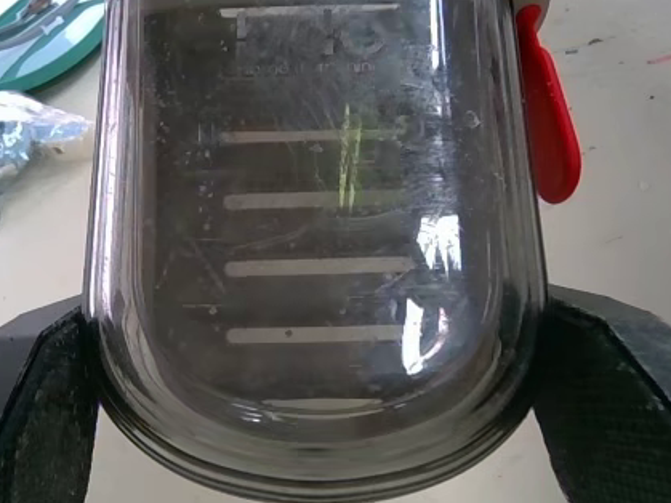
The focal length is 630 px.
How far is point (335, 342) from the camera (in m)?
0.083
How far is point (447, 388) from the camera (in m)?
0.081
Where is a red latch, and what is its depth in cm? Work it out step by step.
Pixel: (551, 127)
Edge pixels: (538, 7), (561, 201)
Apparent span = √((561 - 538)² + (201 - 7)²) = 195 px
Physical span ≈ 3.2 cm
Depth = focal length × physical span / apparent span = 630 × 3.2 / 195 = 10.3 cm
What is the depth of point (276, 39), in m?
0.094
